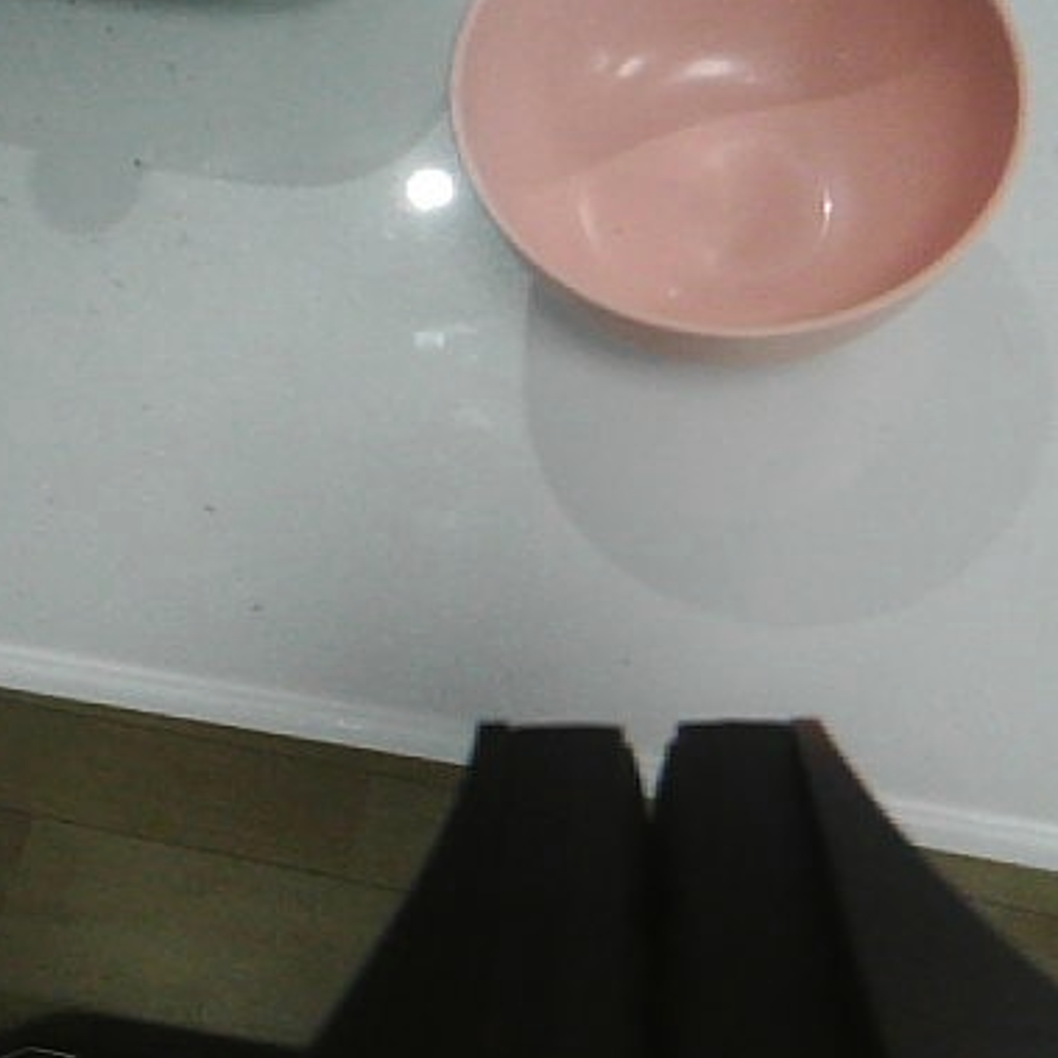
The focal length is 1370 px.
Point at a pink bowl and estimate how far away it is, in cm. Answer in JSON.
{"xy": [741, 90], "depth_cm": 37.3}
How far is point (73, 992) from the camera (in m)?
1.068
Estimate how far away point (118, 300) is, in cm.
36.7
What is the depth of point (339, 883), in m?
1.093
